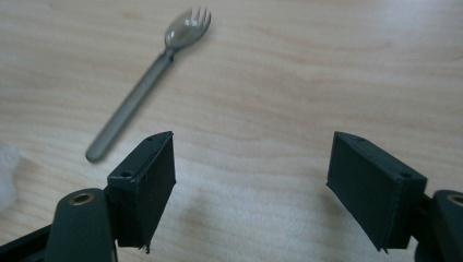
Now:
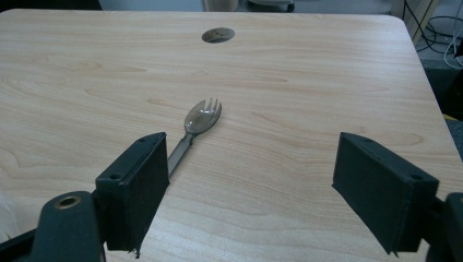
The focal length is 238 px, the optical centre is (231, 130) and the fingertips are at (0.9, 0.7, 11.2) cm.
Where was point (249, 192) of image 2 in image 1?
[240, 115]
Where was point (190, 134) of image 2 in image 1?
[171, 49]
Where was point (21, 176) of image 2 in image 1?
out of view
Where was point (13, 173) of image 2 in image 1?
out of view
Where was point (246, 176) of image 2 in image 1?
[237, 96]
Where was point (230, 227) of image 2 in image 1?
[215, 154]
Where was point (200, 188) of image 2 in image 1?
[180, 110]
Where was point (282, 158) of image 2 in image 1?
[283, 76]
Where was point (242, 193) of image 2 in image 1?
[232, 116]
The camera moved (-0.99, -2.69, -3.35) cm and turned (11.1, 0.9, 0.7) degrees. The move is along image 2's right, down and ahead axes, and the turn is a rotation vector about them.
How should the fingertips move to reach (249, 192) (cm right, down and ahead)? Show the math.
In image 1: (240, 115)
Lens distortion: small
With the camera's turn undone = (240, 115) rotated by (-11.1, -0.9, -0.7) degrees = (236, 161)
Parallax in y = 161 - 192 = -31 px
Pixels from centre = 161 - 130 = 31 px
Depth = (focal length · move down - pixels from centre · move ahead) / parallax = (238 · (-2.69) - 31 · (-3.35)) / (-31) = (-640.22 - (-103.85)) / (-31) = -536.37 / (-31) = 17.3 cm
Right of the camera = (x - centre x) · depth / focal length = (249 - 231) · 17.3 / 238 = 1.3 cm
Down from the camera = (y - centre y) · depth / focal length = (192 - 130) · 17.3 / 238 = 4.5 cm
From the fingertips = (right, down, depth) - fingertips = (1.3, 4.5, 17.3) - (0.9, 0.7, 11.2) = (0.4, 3.8, 6.1) cm
Between the fingers? no
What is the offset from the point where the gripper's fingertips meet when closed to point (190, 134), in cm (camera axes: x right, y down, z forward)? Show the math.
In image 1: (171, 49)
Lens distortion: small
With the camera's turn undone = (171, 49) rotated by (-11.1, -0.9, -0.7) degrees = (169, 98)
Parallax in y = 98 - 134 = -36 px
Pixels from centre = 98 - 130 = -32 px
Depth = (focal length · move down - pixels from centre · move ahead) / parallax = (238 · (-2.69) - (-32) · (-3.35)) / (-36) = (-640.22 - 107.2) / (-36) = -747.42 / (-36) = 20.8 cm
Right of the camera = (x - centre x) · depth / focal length = (190 - 231) · 20.8 / 238 = -3.6 cm
Down from the camera = (y - centre y) · depth / focal length = (134 - 130) · 20.8 / 238 = 0.3 cm
From the fingertips = (right, down, depth) - fingertips = (-3.6, 0.3, 20.8) - (0.9, 0.7, 11.2) = (-4.5, -0.4, 9.6) cm
Between the fingers? no
